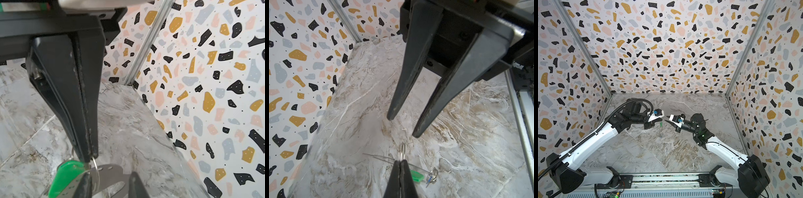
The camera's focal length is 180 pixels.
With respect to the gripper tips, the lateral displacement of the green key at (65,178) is 3.2 centimeters to the left.
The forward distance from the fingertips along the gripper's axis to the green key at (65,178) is 2.6 centimeters.
